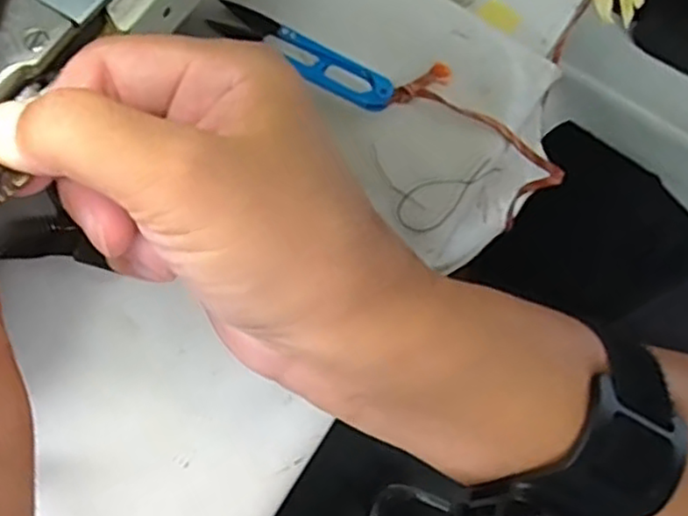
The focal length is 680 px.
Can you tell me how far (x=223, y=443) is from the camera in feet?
0.971

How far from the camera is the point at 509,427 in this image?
0.211m

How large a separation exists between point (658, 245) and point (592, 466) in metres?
0.374

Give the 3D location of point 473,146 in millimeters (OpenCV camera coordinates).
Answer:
(63, -55, 350)

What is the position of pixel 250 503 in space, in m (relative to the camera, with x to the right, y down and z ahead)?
(-0.041, 0.106, 0.292)

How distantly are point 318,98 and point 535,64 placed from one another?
11.6cm

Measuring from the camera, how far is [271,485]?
294mm

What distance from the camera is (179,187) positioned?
15.8 centimetres

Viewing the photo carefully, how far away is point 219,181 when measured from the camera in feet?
0.529

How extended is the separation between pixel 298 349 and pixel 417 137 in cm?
19.2

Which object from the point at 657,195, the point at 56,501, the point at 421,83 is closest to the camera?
the point at 56,501

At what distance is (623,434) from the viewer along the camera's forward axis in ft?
0.693

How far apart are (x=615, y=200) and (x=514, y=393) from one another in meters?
0.382

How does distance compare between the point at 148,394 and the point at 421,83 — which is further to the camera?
the point at 421,83

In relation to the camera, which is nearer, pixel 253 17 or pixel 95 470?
pixel 95 470

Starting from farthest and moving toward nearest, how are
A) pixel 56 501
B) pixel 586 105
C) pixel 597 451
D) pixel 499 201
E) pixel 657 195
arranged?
pixel 586 105 > pixel 657 195 > pixel 499 201 > pixel 56 501 > pixel 597 451

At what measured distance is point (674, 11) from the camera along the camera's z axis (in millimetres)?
617

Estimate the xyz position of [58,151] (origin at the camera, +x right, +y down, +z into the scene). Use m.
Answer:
(-0.069, -0.026, 0.158)

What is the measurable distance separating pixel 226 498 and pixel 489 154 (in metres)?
0.207

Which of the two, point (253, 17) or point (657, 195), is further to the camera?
point (657, 195)

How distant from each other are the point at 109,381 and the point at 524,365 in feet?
0.584

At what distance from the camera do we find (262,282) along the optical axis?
0.170 m

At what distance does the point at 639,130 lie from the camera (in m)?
0.665
